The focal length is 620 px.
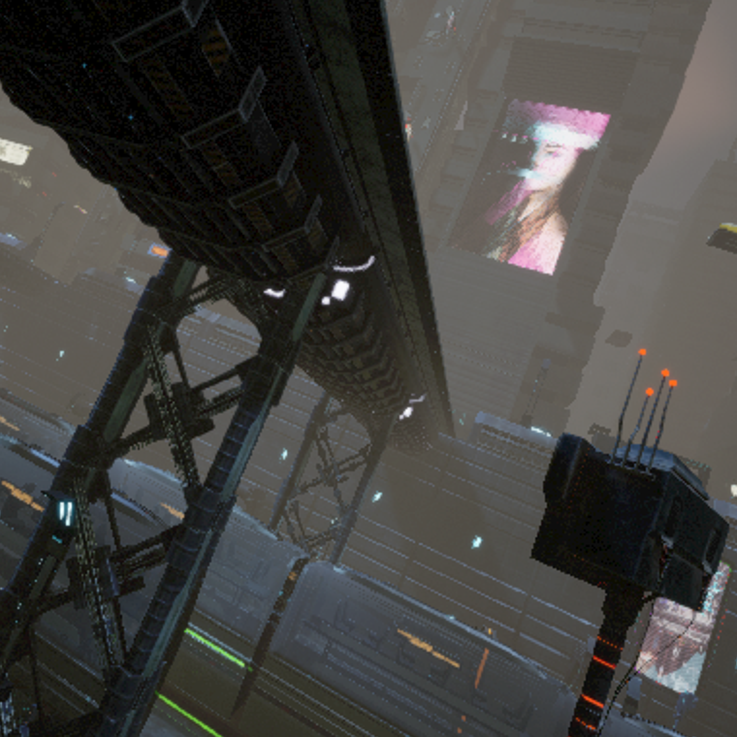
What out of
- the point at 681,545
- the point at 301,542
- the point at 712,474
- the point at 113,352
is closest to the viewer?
the point at 681,545

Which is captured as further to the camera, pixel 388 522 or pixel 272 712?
pixel 388 522

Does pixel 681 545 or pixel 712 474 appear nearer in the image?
pixel 681 545

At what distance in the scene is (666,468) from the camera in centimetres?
811

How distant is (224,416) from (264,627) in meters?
21.7

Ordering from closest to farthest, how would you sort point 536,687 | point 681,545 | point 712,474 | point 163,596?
point 681,545 → point 163,596 → point 536,687 → point 712,474

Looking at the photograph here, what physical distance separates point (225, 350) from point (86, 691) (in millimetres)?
28699

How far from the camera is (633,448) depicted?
27.9 ft

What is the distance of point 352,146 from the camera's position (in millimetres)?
8777

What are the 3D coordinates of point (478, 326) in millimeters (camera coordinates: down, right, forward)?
(-3406, 8007, 49266)

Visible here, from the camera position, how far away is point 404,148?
8.16m

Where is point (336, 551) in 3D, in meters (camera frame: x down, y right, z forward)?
(6.44, -1.29, 22.84)

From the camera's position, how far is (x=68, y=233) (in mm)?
68995

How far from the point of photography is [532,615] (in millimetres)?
34319

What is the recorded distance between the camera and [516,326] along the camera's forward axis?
160 ft

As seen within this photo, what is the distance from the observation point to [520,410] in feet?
165

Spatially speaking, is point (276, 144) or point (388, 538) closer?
point (276, 144)

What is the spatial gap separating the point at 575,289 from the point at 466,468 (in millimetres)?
22945

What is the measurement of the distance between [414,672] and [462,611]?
1571cm

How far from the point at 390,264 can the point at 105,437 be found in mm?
6635

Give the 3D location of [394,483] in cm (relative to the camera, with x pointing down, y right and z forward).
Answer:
(637, 122, 3649)

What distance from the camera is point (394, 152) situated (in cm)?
851

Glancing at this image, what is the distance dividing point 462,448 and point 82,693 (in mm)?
26387
